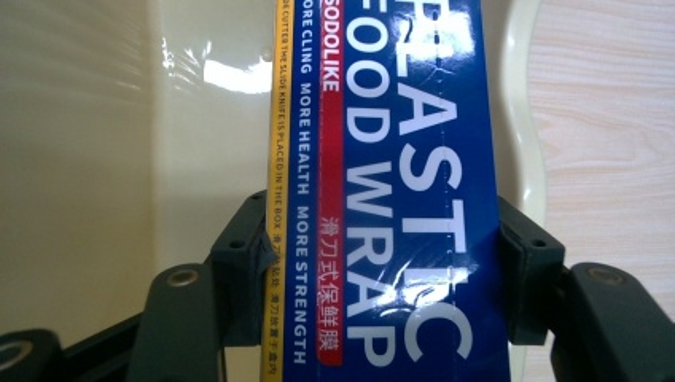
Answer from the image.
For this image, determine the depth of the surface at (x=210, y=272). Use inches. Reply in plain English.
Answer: Around 2.7in.
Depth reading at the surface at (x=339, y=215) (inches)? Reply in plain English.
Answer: I'd estimate 3.2in.
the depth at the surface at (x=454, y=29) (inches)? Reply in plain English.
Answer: It's about 3.5in away.
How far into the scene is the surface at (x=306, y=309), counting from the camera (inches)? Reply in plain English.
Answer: Depth: 3.0in.
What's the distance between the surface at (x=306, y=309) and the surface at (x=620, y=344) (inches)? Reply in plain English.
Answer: That's roughly 2.2in.
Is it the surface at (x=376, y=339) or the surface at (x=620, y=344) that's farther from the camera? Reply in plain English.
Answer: The surface at (x=376, y=339) is farther.
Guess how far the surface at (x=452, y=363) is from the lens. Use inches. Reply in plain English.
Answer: About 3.0in from the camera.
